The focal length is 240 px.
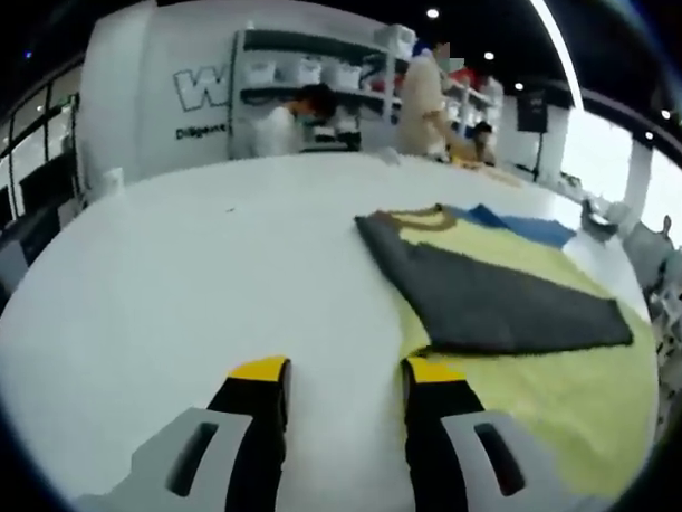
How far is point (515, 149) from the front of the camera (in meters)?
3.382

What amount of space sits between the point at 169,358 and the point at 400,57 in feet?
9.616

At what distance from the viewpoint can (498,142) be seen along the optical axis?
143.79 inches

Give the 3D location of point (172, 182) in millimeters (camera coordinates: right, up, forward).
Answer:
(-474, 205, 522)

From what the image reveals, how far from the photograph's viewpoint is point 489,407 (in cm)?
9.3

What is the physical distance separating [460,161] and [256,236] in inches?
47.00

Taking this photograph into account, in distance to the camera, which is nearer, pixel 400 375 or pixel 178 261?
pixel 400 375

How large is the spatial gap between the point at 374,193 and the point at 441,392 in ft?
1.292

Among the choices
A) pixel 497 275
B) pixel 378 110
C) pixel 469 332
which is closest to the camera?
pixel 469 332

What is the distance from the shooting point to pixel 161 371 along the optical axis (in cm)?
10.3

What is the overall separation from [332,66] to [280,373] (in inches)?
96.25

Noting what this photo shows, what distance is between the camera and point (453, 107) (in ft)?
8.735

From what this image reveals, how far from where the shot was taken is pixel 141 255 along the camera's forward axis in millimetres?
208

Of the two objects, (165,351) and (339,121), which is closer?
(165,351)

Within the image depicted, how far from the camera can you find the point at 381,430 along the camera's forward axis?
9.2 cm

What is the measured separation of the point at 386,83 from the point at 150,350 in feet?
8.675

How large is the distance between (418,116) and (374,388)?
1.430 metres

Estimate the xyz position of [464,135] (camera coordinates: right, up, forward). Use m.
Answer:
(1.899, 1.845, 2.952)

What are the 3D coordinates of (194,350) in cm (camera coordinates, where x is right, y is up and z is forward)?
(-9.4, -6.0, 12.2)

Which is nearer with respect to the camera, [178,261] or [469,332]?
[469,332]

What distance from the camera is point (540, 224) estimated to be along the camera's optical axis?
1.255 feet

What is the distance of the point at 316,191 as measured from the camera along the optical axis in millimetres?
419

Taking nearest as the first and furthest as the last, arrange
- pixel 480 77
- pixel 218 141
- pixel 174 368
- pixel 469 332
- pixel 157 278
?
pixel 174 368 → pixel 469 332 → pixel 157 278 → pixel 218 141 → pixel 480 77
